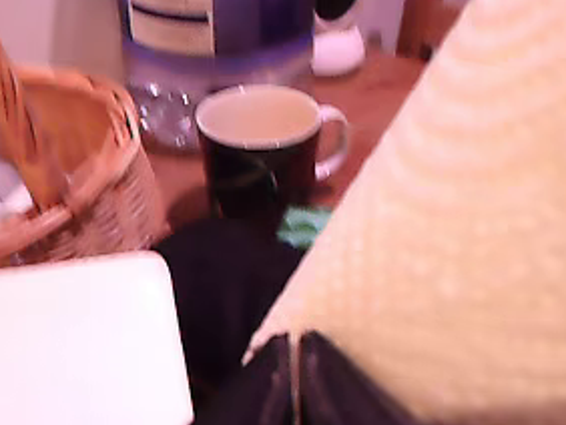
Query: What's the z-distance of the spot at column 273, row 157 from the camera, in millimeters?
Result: 559 mm
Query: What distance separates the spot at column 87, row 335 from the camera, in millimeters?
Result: 384 mm
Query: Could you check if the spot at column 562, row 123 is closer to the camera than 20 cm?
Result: yep
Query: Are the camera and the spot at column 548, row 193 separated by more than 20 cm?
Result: nope
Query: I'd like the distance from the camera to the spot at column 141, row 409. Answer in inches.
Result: 14.5 in
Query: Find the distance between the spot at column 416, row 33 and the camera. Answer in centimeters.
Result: 91.3 cm
